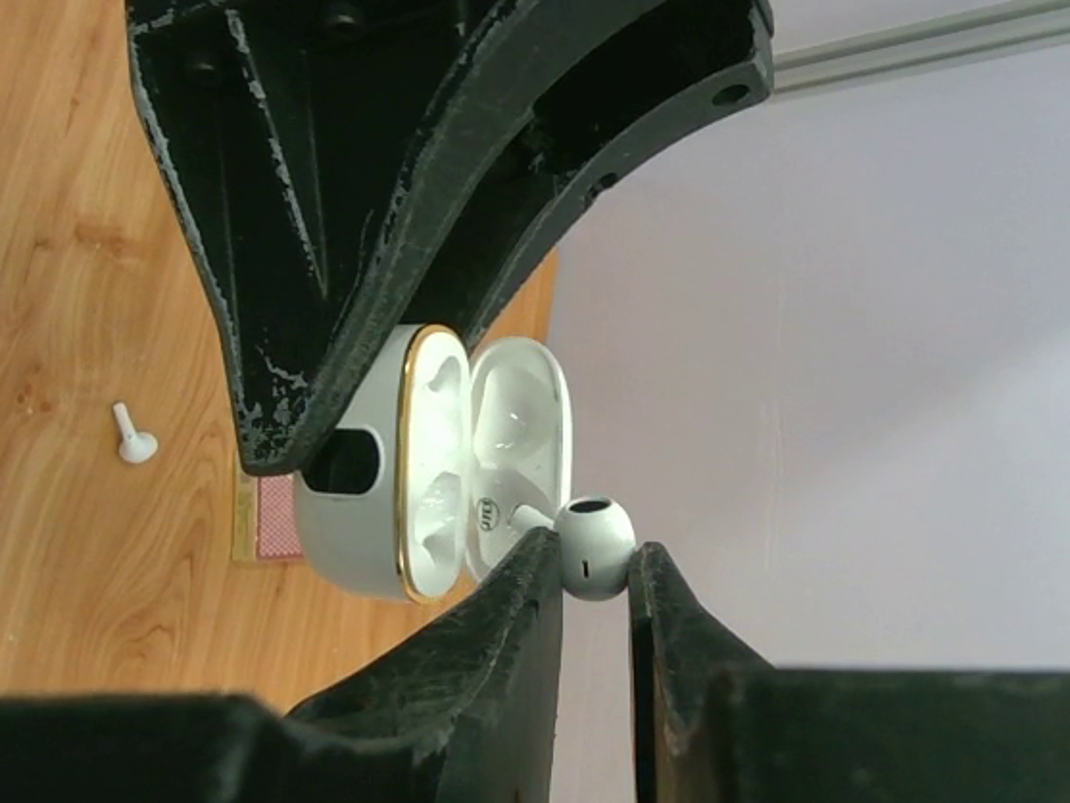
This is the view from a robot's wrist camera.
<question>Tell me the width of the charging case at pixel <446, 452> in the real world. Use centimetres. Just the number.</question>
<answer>3.9</answer>
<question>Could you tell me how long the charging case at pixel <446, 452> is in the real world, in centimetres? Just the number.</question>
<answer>6.0</answer>
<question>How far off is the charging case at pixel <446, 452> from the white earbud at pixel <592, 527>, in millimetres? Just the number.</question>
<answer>37</answer>
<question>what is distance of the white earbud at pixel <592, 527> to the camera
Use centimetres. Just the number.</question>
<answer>14.2</answer>
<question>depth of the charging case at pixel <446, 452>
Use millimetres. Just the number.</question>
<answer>160</answer>
